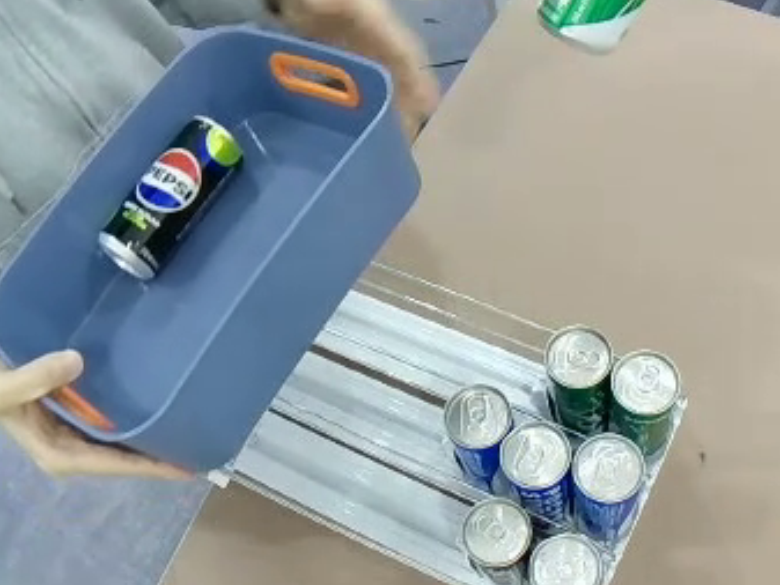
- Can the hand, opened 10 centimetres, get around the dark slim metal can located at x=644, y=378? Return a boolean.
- True
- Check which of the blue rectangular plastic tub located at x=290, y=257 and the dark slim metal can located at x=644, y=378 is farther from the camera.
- The dark slim metal can.
